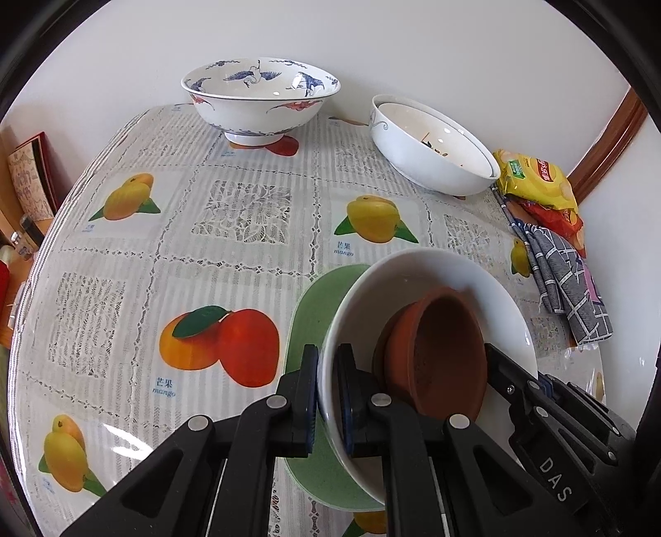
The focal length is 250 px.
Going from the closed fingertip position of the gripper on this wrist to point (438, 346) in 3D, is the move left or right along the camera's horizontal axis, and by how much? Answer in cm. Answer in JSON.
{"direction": "right", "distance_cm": 6.2}

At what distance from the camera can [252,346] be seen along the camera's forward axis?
0.16 m

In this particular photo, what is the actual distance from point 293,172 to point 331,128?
14.0cm

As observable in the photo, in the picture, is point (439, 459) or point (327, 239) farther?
point (327, 239)

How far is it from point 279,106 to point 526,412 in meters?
0.28

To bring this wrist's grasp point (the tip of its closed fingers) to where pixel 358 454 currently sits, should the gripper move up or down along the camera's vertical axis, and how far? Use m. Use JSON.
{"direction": "down", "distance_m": 0.017}

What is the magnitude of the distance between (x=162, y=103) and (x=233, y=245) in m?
0.35

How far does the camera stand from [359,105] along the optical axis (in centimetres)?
33.2

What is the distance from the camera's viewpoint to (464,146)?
1.029ft

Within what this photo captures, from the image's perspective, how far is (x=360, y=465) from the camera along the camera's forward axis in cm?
7.4

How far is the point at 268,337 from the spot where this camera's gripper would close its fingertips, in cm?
5.3

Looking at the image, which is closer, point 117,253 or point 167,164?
point 117,253

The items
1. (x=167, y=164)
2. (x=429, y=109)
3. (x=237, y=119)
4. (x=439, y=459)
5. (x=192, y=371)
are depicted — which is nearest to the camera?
(x=439, y=459)

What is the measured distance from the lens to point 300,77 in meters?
0.26

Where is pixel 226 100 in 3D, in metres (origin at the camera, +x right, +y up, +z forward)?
(-0.088, 0.165, 0.166)

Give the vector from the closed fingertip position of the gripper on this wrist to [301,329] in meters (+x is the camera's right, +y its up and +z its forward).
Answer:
(-0.012, 0.014, -0.005)

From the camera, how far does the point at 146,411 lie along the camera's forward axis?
12.0 centimetres

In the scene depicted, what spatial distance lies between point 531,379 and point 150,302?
0.798ft

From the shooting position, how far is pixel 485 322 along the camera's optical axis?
0.13m

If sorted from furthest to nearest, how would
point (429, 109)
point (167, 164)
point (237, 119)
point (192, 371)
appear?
point (429, 109) → point (167, 164) → point (237, 119) → point (192, 371)

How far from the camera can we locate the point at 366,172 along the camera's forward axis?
278 mm

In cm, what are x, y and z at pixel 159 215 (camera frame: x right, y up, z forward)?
(-14.9, 6.4, 18.5)

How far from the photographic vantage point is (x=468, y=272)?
123 millimetres

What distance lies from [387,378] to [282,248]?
5.45 inches

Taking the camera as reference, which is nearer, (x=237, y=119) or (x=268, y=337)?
(x=268, y=337)

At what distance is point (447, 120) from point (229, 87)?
33.7 centimetres

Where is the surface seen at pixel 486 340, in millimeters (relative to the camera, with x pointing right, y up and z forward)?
(98, -32, 131)
